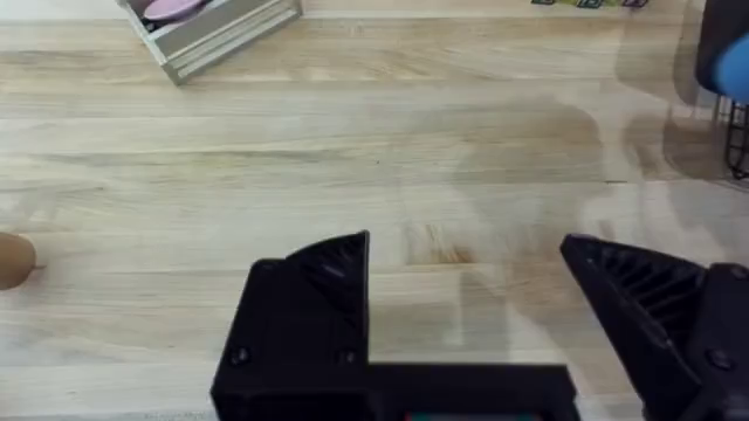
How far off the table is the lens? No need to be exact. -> The camera is at 46 cm.
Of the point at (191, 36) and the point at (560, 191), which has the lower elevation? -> The point at (560, 191) is lower.
